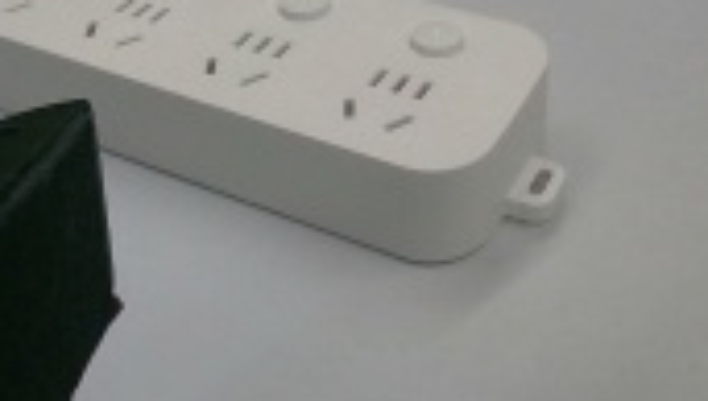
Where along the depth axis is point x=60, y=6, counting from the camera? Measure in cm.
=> I'd say 26.8 cm.
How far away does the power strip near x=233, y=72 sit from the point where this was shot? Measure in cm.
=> I'd estimate 24.0 cm.
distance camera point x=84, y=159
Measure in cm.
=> It's 10.0 cm away.
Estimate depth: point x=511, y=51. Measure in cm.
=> About 24.2 cm from the camera.
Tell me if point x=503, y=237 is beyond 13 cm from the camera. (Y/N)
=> Y
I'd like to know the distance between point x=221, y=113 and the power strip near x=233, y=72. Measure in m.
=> Close to 0.015 m.
